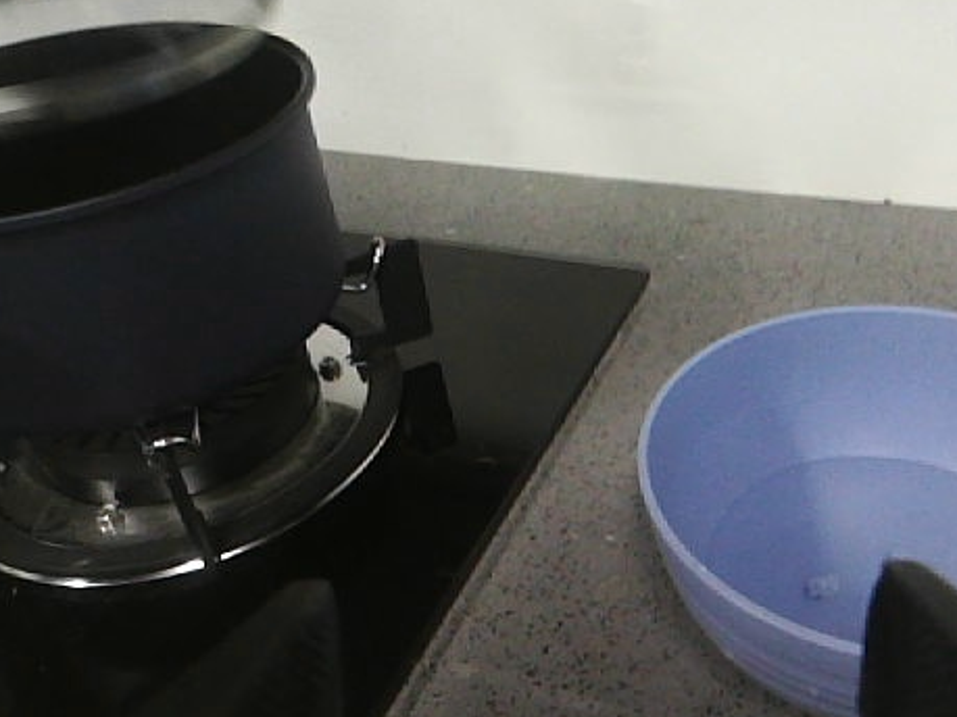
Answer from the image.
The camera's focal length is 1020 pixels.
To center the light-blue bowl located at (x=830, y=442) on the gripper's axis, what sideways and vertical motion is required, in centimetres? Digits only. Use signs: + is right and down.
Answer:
[8.4, 8.5]
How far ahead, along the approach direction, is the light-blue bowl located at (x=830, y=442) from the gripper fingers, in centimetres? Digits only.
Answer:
23.8
